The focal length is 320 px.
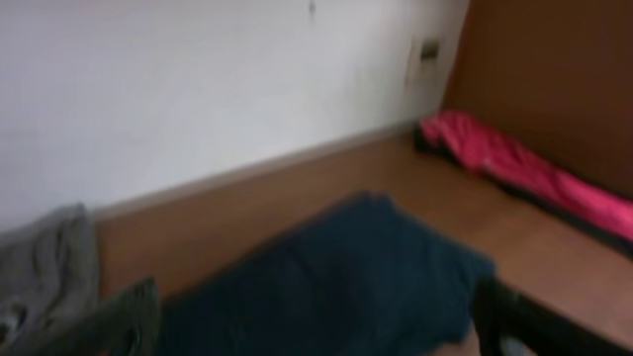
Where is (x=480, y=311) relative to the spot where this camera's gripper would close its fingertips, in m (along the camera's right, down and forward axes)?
(0.047, 0.004, -0.005)

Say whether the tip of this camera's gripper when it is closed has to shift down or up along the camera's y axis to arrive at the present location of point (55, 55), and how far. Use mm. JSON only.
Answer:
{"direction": "up", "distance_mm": 211}

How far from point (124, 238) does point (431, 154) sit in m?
0.741

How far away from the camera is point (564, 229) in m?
0.643

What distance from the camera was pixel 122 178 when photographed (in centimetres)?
59.6

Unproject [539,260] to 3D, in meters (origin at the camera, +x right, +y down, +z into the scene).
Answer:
(0.398, 0.147, 0.569)

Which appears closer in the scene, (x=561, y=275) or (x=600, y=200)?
(x=561, y=275)

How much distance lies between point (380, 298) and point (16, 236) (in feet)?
1.876

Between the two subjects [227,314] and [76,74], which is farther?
[76,74]

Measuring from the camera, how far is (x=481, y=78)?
957mm

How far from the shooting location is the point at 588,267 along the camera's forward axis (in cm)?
56.2

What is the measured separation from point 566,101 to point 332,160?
1.970ft

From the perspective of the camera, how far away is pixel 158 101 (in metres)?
0.569

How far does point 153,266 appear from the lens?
0.510 meters

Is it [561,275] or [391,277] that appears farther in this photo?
[561,275]

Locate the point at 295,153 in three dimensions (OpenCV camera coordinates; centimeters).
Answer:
(-5.4, -6.2, 81.1)

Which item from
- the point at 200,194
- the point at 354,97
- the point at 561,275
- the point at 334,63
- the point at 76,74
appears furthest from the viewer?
the point at 354,97

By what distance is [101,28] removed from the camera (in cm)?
47.4

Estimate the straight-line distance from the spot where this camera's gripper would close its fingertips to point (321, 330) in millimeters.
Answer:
364

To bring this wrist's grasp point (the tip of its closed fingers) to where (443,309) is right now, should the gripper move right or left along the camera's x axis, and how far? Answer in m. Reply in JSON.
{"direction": "right", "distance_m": 0.182}

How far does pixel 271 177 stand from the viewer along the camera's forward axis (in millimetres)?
734

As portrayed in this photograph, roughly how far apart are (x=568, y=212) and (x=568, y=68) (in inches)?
14.16

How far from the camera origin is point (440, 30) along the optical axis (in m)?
0.900

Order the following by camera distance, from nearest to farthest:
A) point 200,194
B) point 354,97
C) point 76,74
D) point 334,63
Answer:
point 76,74, point 200,194, point 334,63, point 354,97

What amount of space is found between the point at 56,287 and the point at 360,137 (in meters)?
0.734

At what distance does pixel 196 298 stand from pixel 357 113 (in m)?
0.616

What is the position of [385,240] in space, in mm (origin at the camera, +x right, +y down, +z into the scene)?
(122, 111, 573)
